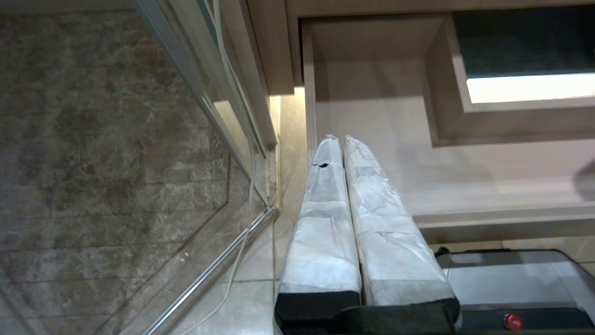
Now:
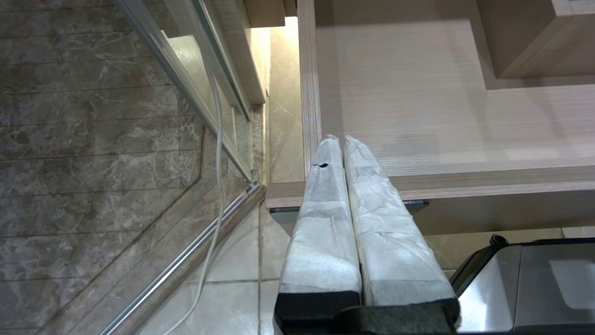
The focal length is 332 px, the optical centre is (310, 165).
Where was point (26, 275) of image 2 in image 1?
[99, 275]
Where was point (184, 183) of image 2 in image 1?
[216, 205]
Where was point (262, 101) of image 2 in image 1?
[275, 142]
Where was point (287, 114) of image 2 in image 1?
[294, 151]
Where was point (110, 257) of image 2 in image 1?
[161, 262]
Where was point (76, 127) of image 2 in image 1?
[130, 161]
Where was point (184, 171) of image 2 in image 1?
[216, 196]
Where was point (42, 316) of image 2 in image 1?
[114, 305]
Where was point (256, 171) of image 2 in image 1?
[271, 198]
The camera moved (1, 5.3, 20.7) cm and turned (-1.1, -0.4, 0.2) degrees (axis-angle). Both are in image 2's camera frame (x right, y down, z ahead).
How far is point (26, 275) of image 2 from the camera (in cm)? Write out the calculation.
Match in image 1: (99, 275)
Lens distortion: small
Corrected for the turn = (99, 275) rotated by (1.1, 0.4, -0.2) degrees = (104, 268)
Shift in x = 104 - 26 = 78 px
Pixels from centre = 104 - 310 = -206 px
Depth = (focal length · move right - pixels from centre · move ahead) / shift = (332 · 1 - (-206) · 20.7) / 78 = (332 - (-4264.2)) / 78 = 4596.2 / 78 = 58.9 cm
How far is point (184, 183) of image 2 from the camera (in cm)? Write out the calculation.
Match in image 1: (216, 205)
Lens distortion: small
Corrected for the turn = (216, 205) rotated by (1.1, 0.4, -0.2) degrees = (219, 199)
Shift in x = 219 - 184 = 35 px
Pixels from centre = 219 - 310 = -91 px
Depth = (focal length · move right - pixels from centre · move ahead) / shift = (332 · 1 - (-91) · 20.7) / 35 = (332 - (-1883.7)) / 35 = 2215.7 / 35 = 63.3 cm
